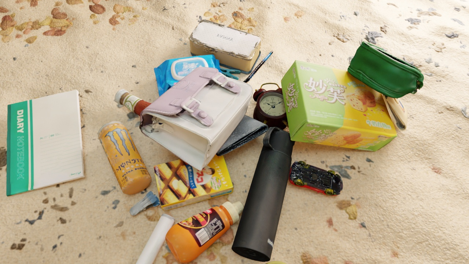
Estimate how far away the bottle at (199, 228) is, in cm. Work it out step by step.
Endpoints: (167, 245), (243, 208)
Actual size ≈ 14.9 cm
Apparent size = √((243 − 167)² + (245 − 208)²) = 85 px
Focal length ≈ 340 px
Distance = focal length × actual size ÷ apparent size = 340 × 14.9 ÷ 85 = 59.6 cm
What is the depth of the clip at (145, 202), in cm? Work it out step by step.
Endpoints: (129, 211), (158, 198)
Actual size ≈ 6.0 cm
Apparent size = √((158 − 129)² + (211 − 198)²) = 32 px
Distance = focal length × actual size ÷ apparent size = 340 × 6.0 ÷ 32 = 63.8 cm
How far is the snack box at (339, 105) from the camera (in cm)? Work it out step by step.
Endpoints: (283, 98), (389, 112)
Actual size ≈ 22.0 cm
Apparent size = √((389 − 283)² + (112 − 98)²) = 107 px
Distance = focal length × actual size ÷ apparent size = 340 × 22.0 ÷ 107 = 69.9 cm
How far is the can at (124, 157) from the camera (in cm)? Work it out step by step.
Endpoints: (107, 123), (140, 191)
Actual size ≈ 15.0 cm
Apparent size = √((140 − 107)² + (191 − 123)²) = 76 px
Distance = focal length × actual size ÷ apparent size = 340 × 15.0 ÷ 76 = 67.1 cm
